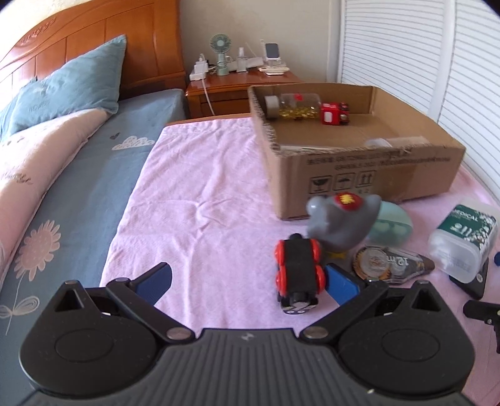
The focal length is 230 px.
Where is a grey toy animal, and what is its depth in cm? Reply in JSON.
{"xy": [342, 219], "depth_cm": 14.1}
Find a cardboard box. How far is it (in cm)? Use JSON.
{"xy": [336, 164], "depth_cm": 18.1}
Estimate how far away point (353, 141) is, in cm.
30.9
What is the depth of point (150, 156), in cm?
33.0
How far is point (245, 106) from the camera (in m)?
0.859
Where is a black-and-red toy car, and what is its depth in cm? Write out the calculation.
Pixel: (301, 278)
Endpoints: (276, 276), (323, 271)
Apparent span = sqrt((323 - 276)^2 + (276 - 271)^2) = 47 px
Actual span ≈ 3.0 cm
Depth = focal length * actual span / apparent span = 230 * 3.0 / 47 = 14.7 cm
